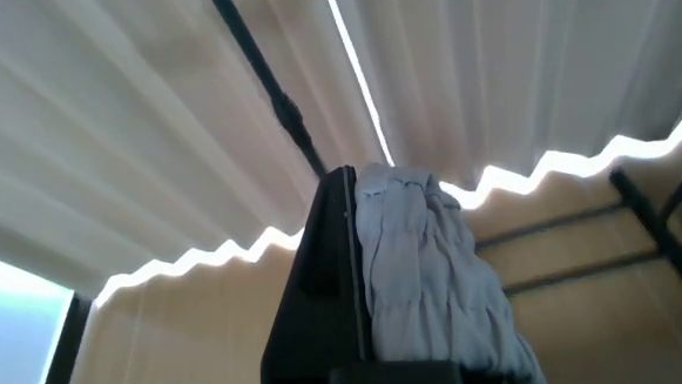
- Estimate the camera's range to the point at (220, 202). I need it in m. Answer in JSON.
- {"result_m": 1.213}
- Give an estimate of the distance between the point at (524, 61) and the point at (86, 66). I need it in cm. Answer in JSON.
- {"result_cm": 93.8}
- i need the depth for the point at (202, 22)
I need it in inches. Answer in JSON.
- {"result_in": 28.0}
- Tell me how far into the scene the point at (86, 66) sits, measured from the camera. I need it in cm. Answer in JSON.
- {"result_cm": 77.7}
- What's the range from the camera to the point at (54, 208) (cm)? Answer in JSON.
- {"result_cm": 112.9}
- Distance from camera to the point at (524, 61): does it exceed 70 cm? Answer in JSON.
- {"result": true}
